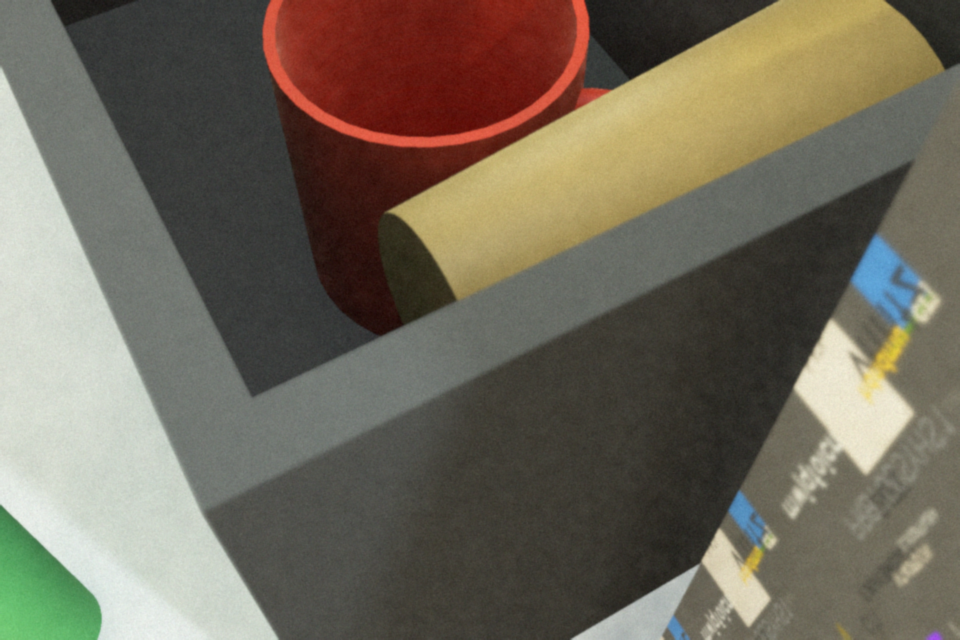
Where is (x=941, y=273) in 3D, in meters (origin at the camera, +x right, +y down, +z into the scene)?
(0.040, -0.004, 0.091)

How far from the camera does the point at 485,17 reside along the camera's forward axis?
1.019 ft

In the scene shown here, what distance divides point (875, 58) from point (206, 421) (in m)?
0.161

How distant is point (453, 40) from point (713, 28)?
8.0cm

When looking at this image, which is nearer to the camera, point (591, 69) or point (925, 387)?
point (925, 387)

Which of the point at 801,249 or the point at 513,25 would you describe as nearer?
the point at 801,249

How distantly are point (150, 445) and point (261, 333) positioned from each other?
0.047m

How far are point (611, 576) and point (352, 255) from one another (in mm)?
113

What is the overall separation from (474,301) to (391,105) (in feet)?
0.727

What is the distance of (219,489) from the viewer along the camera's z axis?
0.393ft

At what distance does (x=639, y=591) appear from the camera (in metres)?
0.277

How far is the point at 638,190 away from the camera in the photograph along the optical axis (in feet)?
0.668

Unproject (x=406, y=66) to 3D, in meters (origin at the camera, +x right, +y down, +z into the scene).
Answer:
(-0.023, -0.080, 0.330)

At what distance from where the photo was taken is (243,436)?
0.405 ft

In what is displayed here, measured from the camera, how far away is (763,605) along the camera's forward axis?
15.8 centimetres

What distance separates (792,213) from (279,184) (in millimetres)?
245

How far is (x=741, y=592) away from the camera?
0.163 m

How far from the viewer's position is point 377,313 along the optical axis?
1.030 feet

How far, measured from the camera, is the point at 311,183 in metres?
0.278

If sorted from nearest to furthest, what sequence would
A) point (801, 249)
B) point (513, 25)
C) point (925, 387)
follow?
point (925, 387) → point (801, 249) → point (513, 25)

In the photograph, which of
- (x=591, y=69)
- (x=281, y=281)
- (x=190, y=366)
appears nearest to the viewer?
(x=190, y=366)

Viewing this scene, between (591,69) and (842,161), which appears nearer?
(842,161)

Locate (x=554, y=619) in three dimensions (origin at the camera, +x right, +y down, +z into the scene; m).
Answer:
(0.018, 0.072, 0.251)
